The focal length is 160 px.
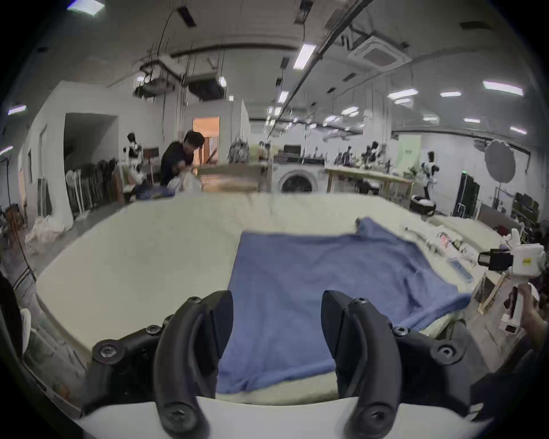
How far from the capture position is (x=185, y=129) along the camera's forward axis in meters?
5.31

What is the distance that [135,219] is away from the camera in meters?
0.61

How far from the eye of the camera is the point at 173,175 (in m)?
1.59

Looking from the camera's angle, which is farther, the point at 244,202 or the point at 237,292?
the point at 244,202

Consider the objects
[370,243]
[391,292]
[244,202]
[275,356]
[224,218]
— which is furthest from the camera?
[244,202]

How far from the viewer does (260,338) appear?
0.807 ft

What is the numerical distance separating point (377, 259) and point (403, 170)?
5472mm

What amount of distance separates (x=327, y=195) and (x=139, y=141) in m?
5.91

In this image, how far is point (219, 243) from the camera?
1.686 feet

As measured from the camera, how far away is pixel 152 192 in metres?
0.95

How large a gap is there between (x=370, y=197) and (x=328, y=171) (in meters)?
0.65

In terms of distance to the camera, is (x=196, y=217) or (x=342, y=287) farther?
(x=196, y=217)

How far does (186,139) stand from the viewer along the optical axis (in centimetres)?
146.9

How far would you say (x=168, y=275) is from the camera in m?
0.35

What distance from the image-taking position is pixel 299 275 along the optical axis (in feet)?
1.33

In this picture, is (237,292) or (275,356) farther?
(237,292)

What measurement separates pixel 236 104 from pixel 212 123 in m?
1.24

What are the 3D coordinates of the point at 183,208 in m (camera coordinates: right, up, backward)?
(-0.488, 0.060, -0.781)

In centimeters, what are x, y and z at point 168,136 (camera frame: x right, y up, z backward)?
(-394.2, 311.6, -471.6)

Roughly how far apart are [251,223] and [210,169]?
50.68 inches

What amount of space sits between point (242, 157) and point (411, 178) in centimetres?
472.9

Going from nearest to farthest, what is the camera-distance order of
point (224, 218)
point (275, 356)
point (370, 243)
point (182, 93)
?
point (275, 356) → point (370, 243) → point (224, 218) → point (182, 93)

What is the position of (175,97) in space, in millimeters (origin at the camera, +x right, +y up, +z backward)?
(-3668, 4555, -4173)
